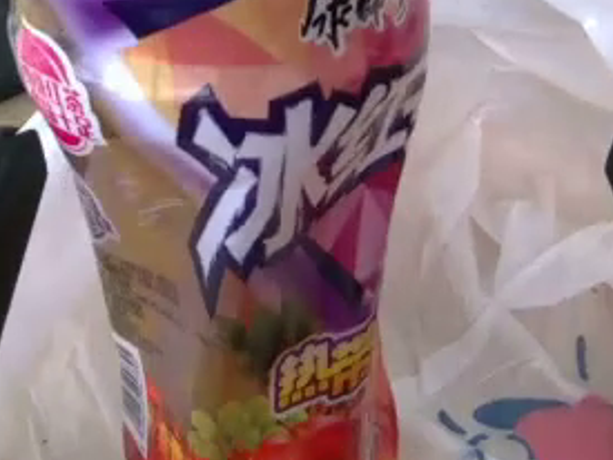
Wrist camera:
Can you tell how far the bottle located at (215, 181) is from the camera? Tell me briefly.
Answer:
The camera is 93 millimetres from the bottle located at (215, 181).
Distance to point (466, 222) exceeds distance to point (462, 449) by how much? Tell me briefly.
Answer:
Point (466, 222) is 61 millimetres farther back.
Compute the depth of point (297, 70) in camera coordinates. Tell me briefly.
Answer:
84 millimetres or so.
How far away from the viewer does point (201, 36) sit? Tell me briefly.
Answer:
The depth is 78 millimetres.
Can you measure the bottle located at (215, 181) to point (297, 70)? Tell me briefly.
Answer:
Best guess: 18 millimetres.
